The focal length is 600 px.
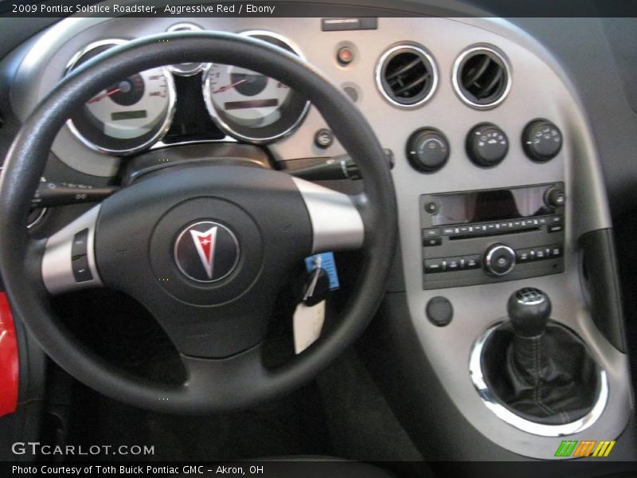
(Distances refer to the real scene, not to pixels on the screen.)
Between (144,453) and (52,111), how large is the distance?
92 centimetres

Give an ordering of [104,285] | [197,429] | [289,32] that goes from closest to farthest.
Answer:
[104,285] < [289,32] < [197,429]

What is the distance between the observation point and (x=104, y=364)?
737 millimetres

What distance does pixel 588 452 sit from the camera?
3.04ft

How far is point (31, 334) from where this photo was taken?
70 cm

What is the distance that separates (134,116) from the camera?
0.91m

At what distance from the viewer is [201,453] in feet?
4.46

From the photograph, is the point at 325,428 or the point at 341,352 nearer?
the point at 341,352

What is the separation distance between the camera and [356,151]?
29.5 inches

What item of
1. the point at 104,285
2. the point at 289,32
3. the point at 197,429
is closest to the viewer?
the point at 104,285

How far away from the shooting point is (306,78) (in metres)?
0.71

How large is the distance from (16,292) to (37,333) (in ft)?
0.18

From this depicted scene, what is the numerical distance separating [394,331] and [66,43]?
0.68m

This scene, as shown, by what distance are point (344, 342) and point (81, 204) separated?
433 mm

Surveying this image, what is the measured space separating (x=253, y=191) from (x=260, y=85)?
9.9 inches

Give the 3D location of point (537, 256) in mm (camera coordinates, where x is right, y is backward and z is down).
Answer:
(381, -1044, 30)

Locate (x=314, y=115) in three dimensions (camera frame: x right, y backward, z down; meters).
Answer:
(-0.01, -0.95, -0.19)

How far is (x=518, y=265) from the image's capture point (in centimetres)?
104

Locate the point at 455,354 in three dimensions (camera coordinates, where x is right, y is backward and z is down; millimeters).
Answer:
(228, -996, 192)

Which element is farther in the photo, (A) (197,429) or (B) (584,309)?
(A) (197,429)

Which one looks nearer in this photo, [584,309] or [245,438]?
[584,309]

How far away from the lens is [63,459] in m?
1.08

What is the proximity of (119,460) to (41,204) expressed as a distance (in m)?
0.69
